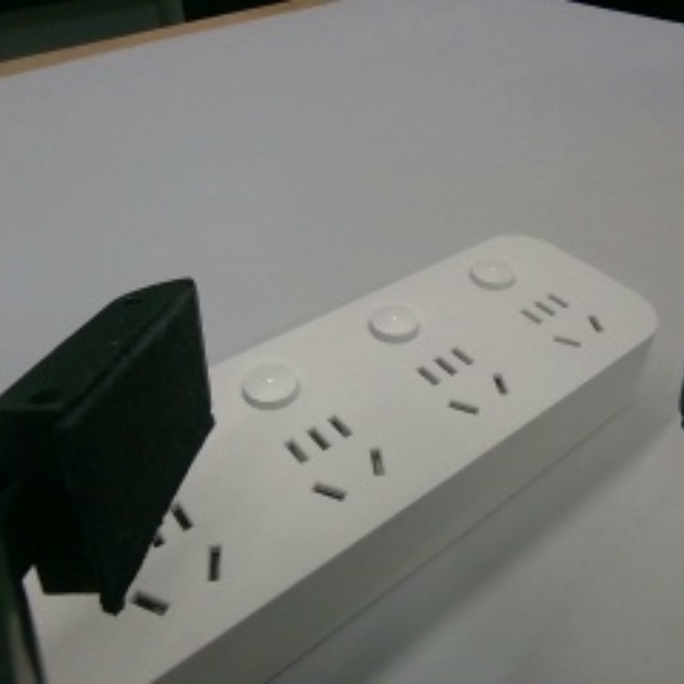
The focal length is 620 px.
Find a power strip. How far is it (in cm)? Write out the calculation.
Position in the image: (400, 411)
Edge pixels: (245, 354), (408, 571)
Size in pixels = sqrt((408 - 245)^2 + (571 - 354)^2) = 271 px
Real size ≈ 7.2 cm
Depth = focal length * real size / size in pixels = 620 * 7.2 / 271 = 16.5 cm
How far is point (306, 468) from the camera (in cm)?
14.5
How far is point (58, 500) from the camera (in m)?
0.070
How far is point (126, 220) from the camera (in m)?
0.290
